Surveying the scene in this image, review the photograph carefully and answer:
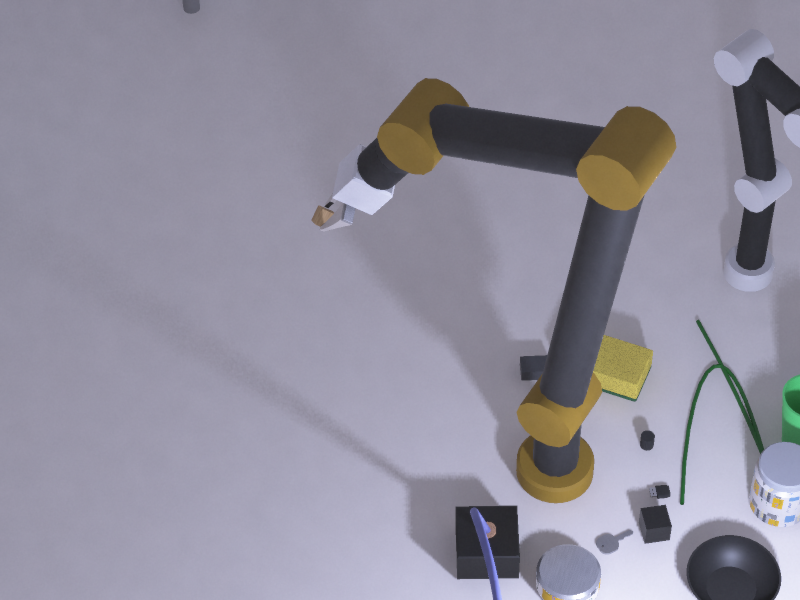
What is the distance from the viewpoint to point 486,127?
8.101 feet

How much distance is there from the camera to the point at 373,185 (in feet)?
8.679

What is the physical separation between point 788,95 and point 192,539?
0.996 m

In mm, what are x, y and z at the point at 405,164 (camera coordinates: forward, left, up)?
(2564, -7, 164)

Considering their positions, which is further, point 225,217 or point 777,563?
point 225,217

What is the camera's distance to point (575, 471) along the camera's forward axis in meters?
2.873

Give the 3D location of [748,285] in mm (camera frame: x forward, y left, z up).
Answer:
(3096, -509, 21)

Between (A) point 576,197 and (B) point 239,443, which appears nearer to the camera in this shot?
(B) point 239,443

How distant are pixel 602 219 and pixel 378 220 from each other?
830mm

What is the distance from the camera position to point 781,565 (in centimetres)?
281.5

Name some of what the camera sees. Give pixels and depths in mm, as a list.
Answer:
- key (611,542): 2837 mm

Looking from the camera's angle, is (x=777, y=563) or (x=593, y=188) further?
(x=777, y=563)

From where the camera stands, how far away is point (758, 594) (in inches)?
109.44

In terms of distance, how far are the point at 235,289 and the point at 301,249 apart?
0.401 ft

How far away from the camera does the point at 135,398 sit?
3007mm

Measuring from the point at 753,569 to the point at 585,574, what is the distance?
0.227 metres

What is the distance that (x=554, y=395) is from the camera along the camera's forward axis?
107.38 inches

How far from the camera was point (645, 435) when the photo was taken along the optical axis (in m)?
2.925
